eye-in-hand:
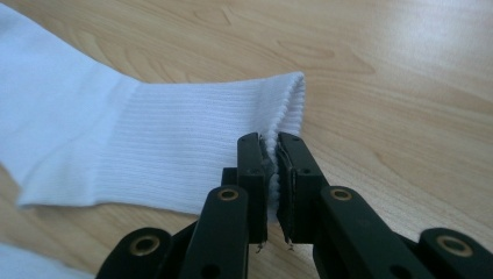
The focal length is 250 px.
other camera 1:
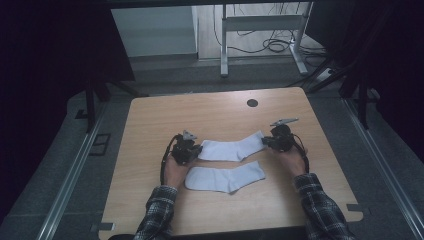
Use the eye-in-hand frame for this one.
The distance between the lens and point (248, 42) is 167 millimetres.
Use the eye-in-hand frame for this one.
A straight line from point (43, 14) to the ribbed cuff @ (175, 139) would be 182 millimetres long.
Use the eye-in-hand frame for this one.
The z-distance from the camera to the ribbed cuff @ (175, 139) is 123 millimetres.
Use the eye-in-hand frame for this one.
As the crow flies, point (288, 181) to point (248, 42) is 117 millimetres.
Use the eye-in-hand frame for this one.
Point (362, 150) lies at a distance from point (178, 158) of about 90 millimetres.
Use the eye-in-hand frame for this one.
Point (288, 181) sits 79 millimetres from the camera.
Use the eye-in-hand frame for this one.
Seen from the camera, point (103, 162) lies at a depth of 122 millimetres.
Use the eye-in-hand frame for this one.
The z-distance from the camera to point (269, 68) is 156 millimetres.
